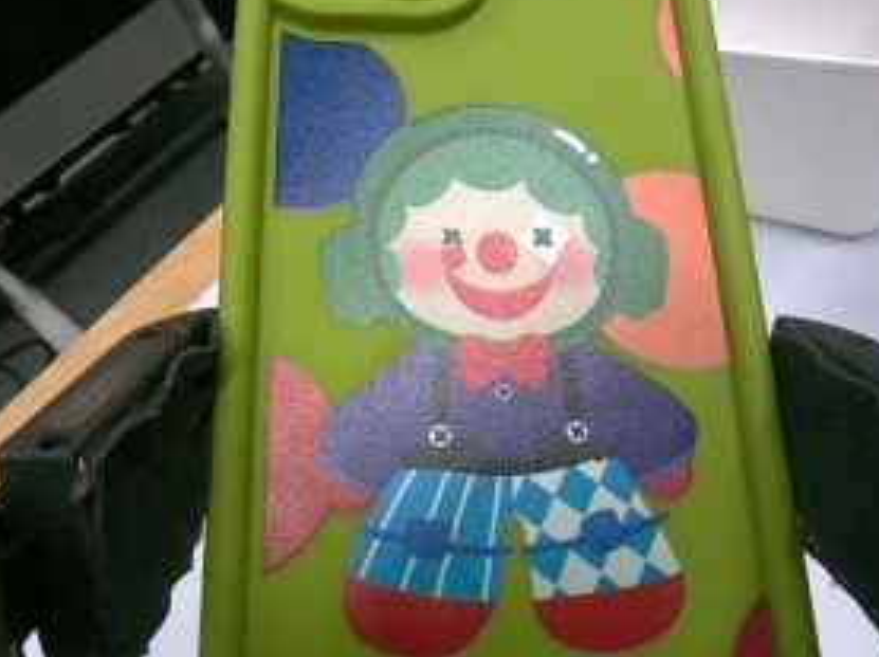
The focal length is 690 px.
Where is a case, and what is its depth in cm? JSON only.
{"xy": [506, 541], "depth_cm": 8.1}
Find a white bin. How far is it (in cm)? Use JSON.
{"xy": [842, 20], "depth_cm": 33.0}
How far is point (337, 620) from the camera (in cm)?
7.7
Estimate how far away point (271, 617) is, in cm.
7.7
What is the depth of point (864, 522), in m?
0.071
